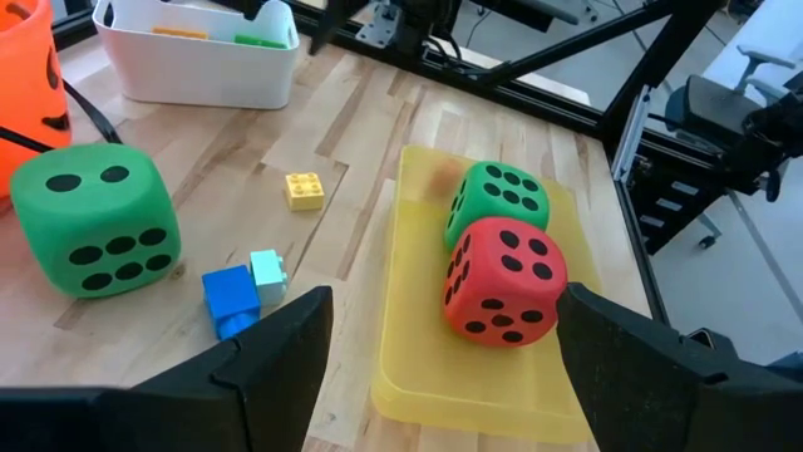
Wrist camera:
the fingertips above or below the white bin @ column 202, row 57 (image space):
below
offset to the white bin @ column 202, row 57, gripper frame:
left 22.5cm, up 8.2cm and forward 36.4cm
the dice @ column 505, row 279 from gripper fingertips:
19.9cm
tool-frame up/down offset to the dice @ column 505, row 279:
down 8.0cm
